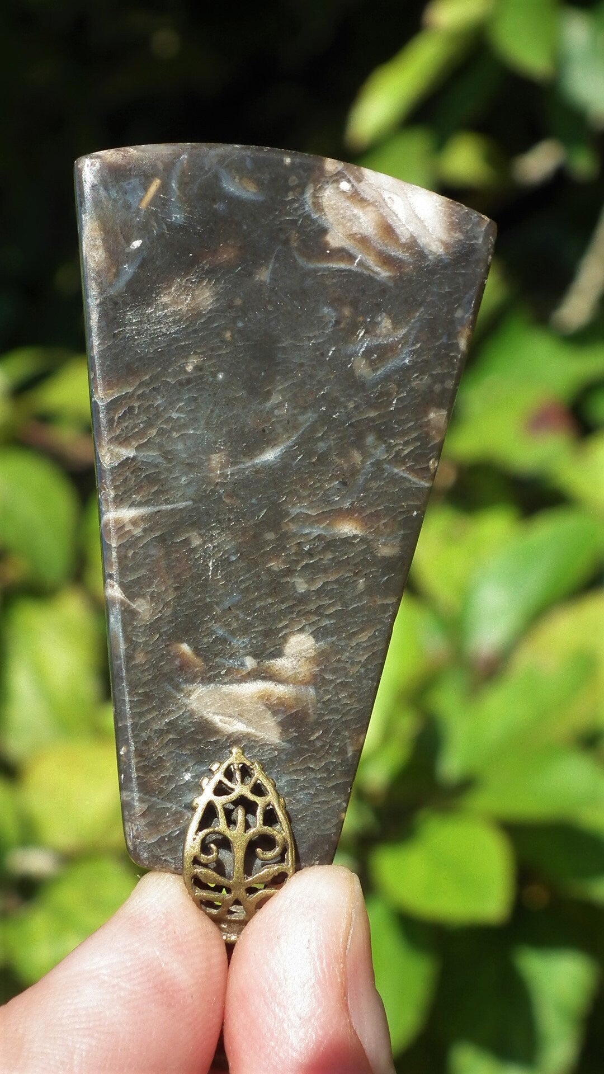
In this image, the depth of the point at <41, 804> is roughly 20.0 centimetres.
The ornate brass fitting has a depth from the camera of 14.8 centimetres.
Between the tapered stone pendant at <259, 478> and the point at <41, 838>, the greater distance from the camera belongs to the point at <41, 838>.
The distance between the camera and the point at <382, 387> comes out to 14.9 centimetres.
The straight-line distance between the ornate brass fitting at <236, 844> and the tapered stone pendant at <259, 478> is 3.5 centimetres.
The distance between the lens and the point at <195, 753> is 15.3 centimetres.
